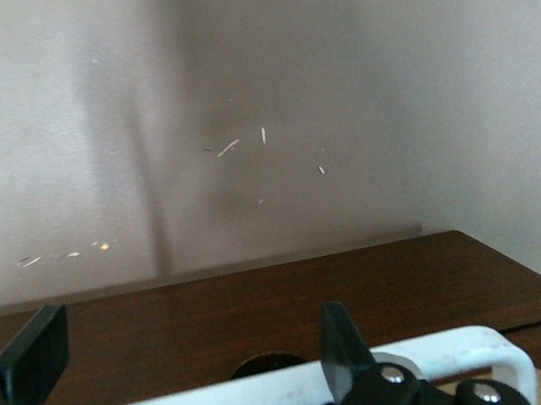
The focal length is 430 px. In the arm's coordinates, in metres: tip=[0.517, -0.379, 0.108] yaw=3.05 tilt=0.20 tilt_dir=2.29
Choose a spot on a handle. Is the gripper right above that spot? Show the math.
Handle: pixel (462, 353)
Where the gripper would land: (177, 208)
Gap right in the picture ≈ 0.097 m
Gap up in the picture ≈ -0.012 m
Picture right, in the arm's axes = (cos(yaw), sin(yaw)) = (cos(3.05), sin(3.05)) = (-0.996, 0.091)
Picture up, in the arm's axes = (-sin(yaw), cos(yaw)) = (-0.091, -0.996)
Move = gap right · picture right + gap up · picture up = 0.097 · (-0.996, 0.091) + (-0.012) · (-0.091, -0.996) = (-0.096, 0.021) m
Goal = tip + move = (0.517, -0.379) + (-0.096, 0.021) = (0.421, -0.358) m
Length of the move = √((-0.096)² + 0.021²) = 0.098 m
Lined up (within 0.02 m)? 0.098 ≥ 0.02, so no
